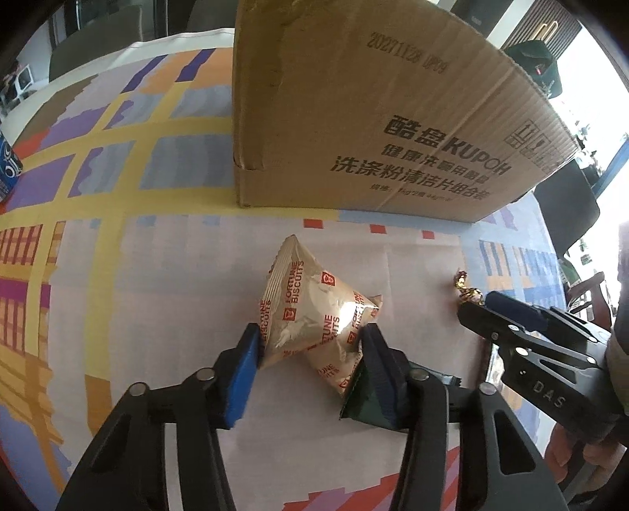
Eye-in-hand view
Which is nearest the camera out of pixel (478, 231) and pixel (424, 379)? pixel (424, 379)
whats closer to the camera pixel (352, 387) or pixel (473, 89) pixel (473, 89)
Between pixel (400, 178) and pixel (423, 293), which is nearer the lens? pixel (400, 178)
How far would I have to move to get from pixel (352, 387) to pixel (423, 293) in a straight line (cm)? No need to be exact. 9
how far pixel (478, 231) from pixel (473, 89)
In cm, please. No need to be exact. 18
